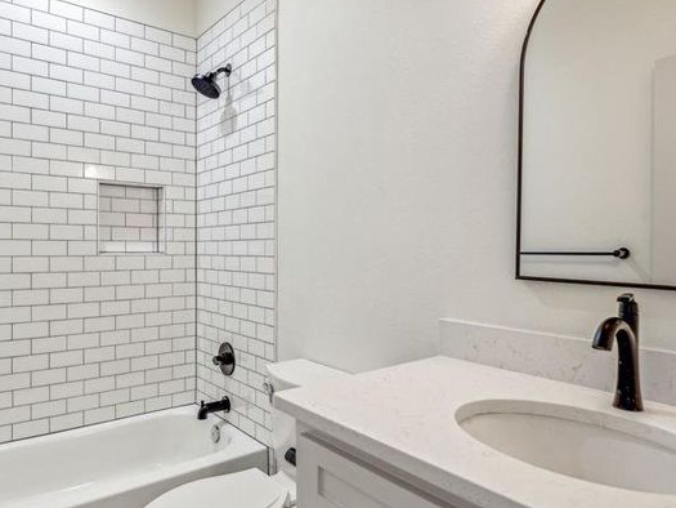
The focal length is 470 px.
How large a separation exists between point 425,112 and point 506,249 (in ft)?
1.63

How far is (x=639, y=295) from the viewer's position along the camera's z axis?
108 centimetres

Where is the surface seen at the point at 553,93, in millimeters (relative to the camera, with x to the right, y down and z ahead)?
(526, -399, 1206)

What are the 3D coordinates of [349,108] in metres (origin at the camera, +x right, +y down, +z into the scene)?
(0.03, -0.54, 1.74)

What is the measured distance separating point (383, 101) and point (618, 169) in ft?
2.52

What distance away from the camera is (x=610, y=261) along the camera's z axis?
43.6 inches

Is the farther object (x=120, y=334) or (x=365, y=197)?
(x=120, y=334)

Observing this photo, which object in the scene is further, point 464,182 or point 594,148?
point 464,182

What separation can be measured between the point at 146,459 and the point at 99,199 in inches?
55.2

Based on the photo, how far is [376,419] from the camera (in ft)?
2.85

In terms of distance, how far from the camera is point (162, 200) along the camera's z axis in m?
2.57

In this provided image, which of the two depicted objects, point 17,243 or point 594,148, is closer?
point 594,148

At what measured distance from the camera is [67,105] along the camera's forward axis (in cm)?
222

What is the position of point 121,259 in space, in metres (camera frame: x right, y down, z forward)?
(-1.17, 0.03, 2.41)

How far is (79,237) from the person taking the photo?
2271mm

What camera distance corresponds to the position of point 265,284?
2145 millimetres

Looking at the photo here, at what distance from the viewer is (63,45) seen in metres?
2.21

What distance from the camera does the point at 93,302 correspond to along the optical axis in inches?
91.6

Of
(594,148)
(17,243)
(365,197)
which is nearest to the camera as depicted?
(594,148)

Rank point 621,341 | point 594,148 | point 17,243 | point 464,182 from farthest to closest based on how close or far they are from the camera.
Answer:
point 17,243 → point 464,182 → point 594,148 → point 621,341

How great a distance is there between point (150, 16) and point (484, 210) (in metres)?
2.20

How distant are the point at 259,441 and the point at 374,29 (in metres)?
1.81

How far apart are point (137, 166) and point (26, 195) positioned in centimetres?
55
